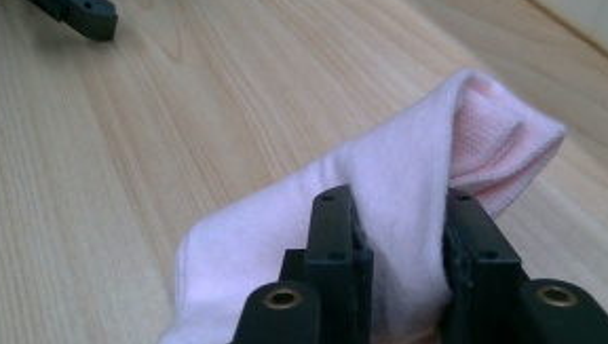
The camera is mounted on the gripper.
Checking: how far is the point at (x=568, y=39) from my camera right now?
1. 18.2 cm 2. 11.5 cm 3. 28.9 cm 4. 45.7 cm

1

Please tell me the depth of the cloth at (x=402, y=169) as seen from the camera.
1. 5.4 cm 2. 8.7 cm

2

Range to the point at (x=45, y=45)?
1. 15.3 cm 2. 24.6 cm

2

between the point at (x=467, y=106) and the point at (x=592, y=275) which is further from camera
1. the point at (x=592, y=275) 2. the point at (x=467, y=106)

1

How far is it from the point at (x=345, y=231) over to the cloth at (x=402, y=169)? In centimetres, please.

1.8 cm

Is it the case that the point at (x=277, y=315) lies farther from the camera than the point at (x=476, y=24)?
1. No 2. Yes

1

